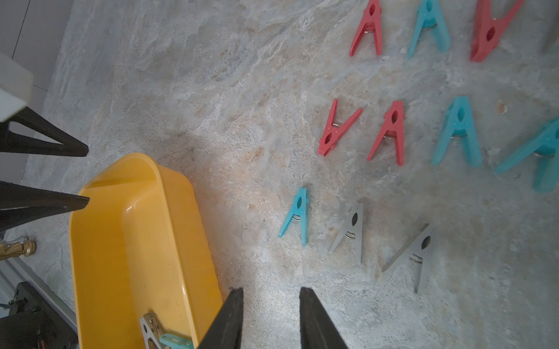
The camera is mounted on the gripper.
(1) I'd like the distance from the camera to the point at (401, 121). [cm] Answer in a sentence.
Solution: Along the camera's viewing axis, the point at (401, 121) is 17.7 cm out.
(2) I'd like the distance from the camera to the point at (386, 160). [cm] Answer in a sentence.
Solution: Along the camera's viewing axis, the point at (386, 160) is 18.8 cm out.
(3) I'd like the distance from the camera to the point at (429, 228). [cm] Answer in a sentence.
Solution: Along the camera's viewing axis, the point at (429, 228) is 16.1 cm out.
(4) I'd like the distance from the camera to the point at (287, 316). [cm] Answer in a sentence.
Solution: Along the camera's viewing axis, the point at (287, 316) is 20.6 cm out.
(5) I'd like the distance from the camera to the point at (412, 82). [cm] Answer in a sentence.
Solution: Along the camera's viewing axis, the point at (412, 82) is 18.8 cm out.
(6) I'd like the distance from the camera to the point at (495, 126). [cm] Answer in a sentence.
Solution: Along the camera's viewing axis, the point at (495, 126) is 16.2 cm out.
